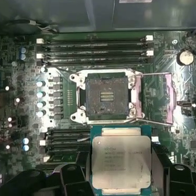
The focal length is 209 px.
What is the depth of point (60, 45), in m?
0.294
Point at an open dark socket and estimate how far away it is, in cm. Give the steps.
Location: (105, 96)
Endpoints: (76, 97), (142, 94)
Apparent size = sqrt((142 - 76)^2 + (97 - 94)^2) = 66 px
True size: about 9.1 cm
Distance from the camera = focal length * true size / apparent size = 209 * 9.1 / 66 = 28.8 cm
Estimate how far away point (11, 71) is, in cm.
29.3
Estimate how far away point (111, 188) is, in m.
0.150
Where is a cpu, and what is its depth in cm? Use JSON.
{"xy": [120, 159], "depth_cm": 15.1}
